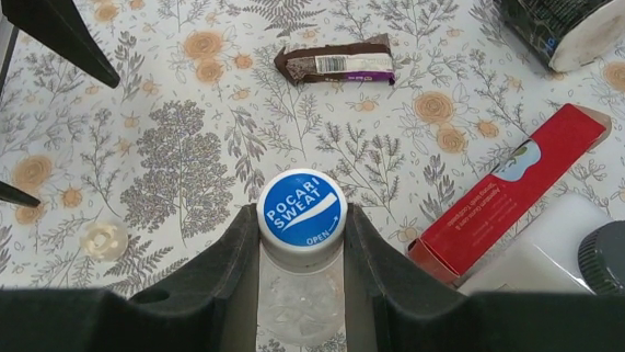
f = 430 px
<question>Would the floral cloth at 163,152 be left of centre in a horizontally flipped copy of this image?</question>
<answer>no</answer>
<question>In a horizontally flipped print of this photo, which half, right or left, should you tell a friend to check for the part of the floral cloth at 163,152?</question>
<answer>right</answer>
